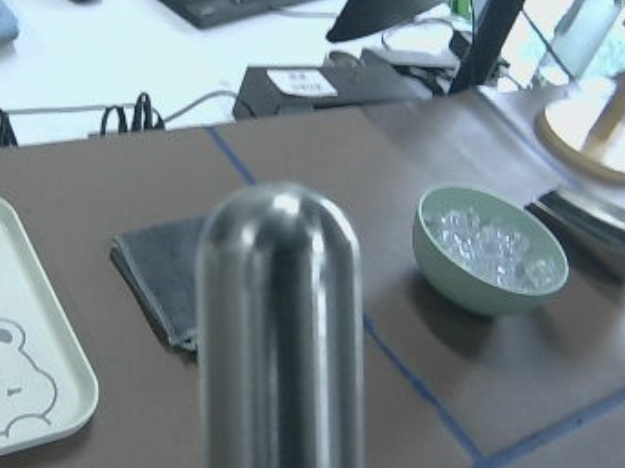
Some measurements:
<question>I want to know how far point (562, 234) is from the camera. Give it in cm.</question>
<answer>88.3 centimeters</answer>
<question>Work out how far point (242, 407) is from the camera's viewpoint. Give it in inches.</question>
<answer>4.1 inches</answer>
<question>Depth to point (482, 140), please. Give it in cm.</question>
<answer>99.6 centimeters</answer>
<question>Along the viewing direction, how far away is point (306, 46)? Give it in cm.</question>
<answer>125.5 centimeters</answer>
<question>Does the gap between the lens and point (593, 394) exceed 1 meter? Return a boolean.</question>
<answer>false</answer>
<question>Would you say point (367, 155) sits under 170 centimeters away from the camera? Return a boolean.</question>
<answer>true</answer>
